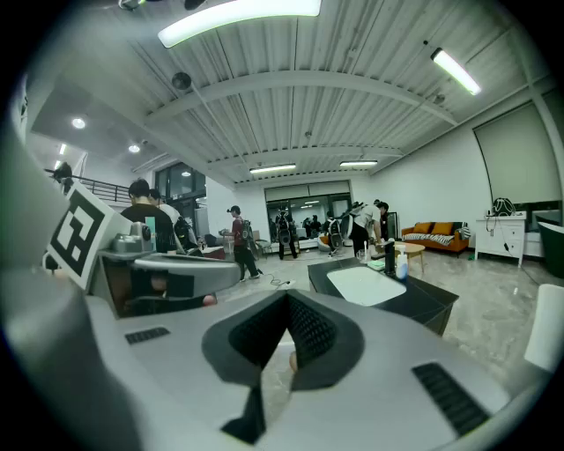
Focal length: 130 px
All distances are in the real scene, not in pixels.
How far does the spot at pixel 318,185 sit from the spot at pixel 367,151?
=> Looks like 7.3 feet.
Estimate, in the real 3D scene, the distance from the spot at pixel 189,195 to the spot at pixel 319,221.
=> That's roughly 19.0 feet.
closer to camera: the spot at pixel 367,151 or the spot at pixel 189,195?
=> The spot at pixel 367,151, I think.
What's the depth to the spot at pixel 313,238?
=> That's 16.3 feet.
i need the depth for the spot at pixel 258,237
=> Somewhere near 15.8 feet.
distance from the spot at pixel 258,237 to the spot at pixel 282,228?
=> They're about 5.1 feet apart.
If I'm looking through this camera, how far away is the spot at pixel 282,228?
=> It's about 11.9 feet away.
